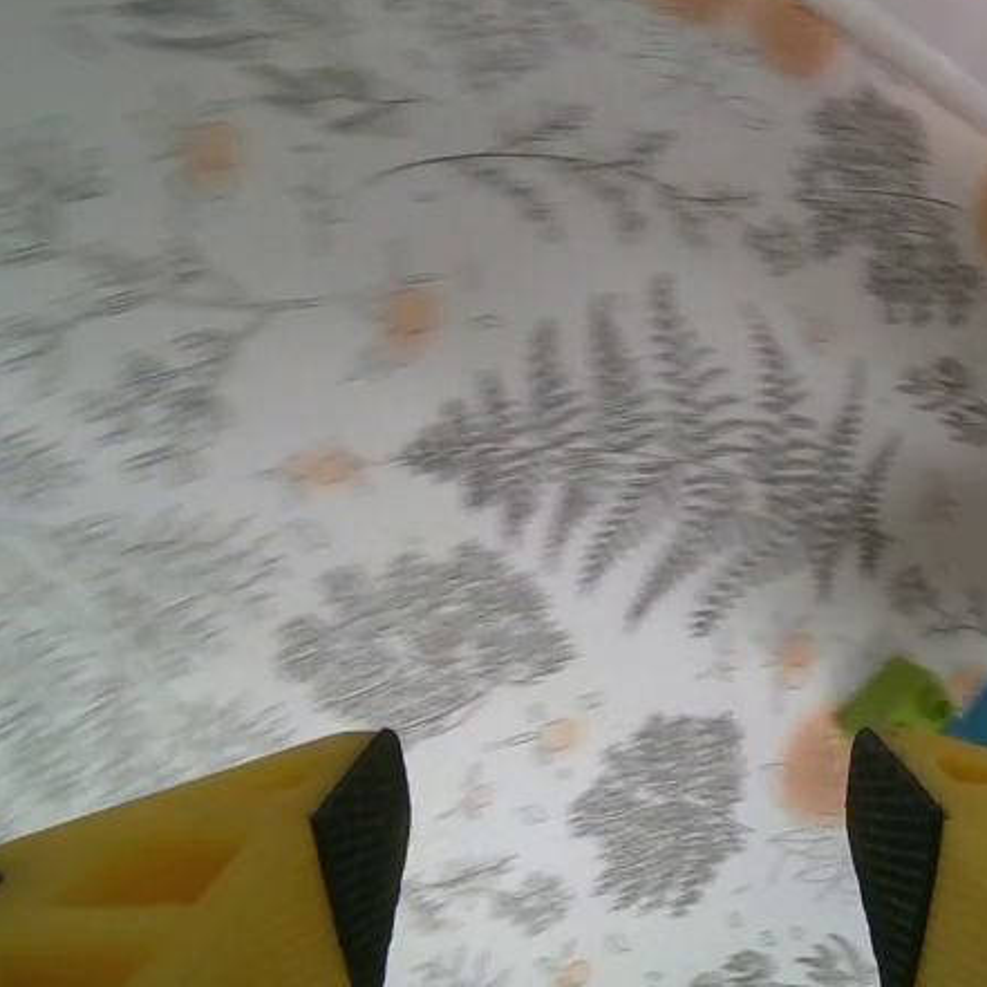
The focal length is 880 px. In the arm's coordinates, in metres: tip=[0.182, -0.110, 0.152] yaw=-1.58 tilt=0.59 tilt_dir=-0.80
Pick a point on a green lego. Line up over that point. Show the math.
Green lego: pixel (905, 697)
Spot straight below the gripper: (388, 565)
Error right in the image ≈ 0.157 m
Error up in the image ≈ -0.056 m
Image right, in the arm's axes = (cos(yaw), sin(yaw)) = (cos(-1.58), sin(-1.58)) = (-0.009, -1.000)
Image up, in the arm's axes = (-sin(yaw), cos(yaw)) = (1.000, -0.009)
Move = error right * image right + error up * image up = 0.157 * (-0.009, -1.000) + (-0.056) * (1.000, -0.009) = (-0.057, -0.156) m
Goal = tip + move = (0.182, -0.110) + (-0.057, -0.156) = (0.125, -0.266) m
Length of the move = sqrt((-0.057)^2 + (-0.156)^2) = 0.166 m
Lined up before the move (within 0.02 m)? 0.166 >= 0.02, so no
